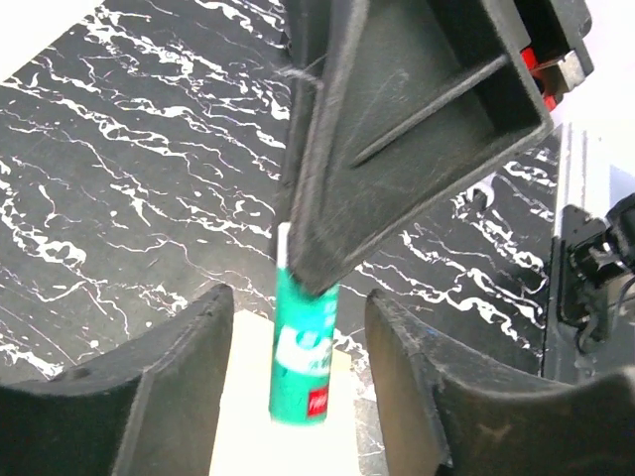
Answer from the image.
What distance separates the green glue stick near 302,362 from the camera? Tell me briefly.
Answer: The green glue stick near 302,362 has a depth from the camera of 12.3 cm.
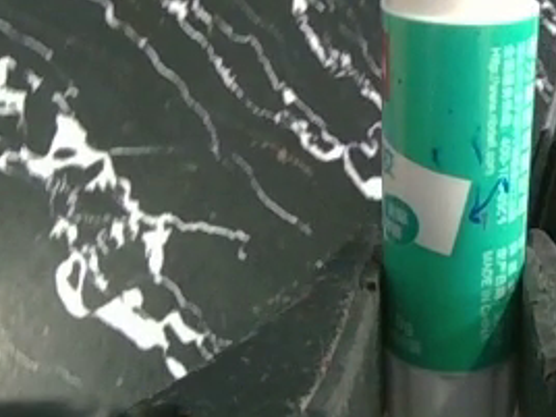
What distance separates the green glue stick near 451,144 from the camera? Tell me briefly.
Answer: The green glue stick near 451,144 has a depth from the camera of 10.7 cm.
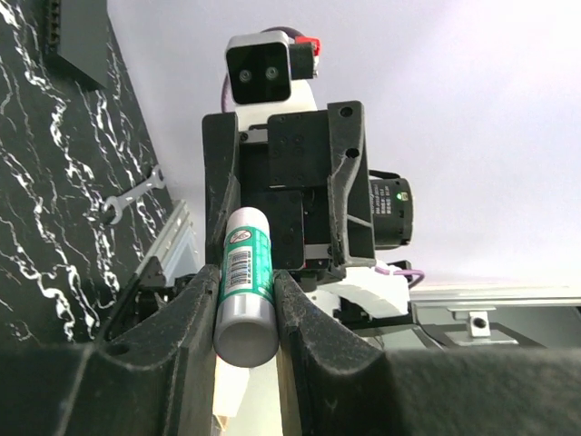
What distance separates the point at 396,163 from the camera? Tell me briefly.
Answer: The point at 396,163 has a depth from the camera of 77.4 cm.
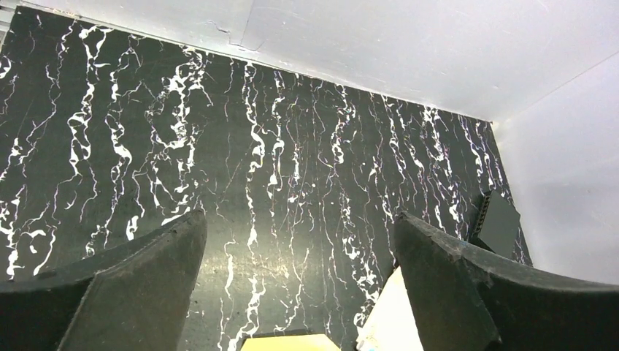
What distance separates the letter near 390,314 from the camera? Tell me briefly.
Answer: The letter near 390,314 has a depth from the camera of 56.8 cm.
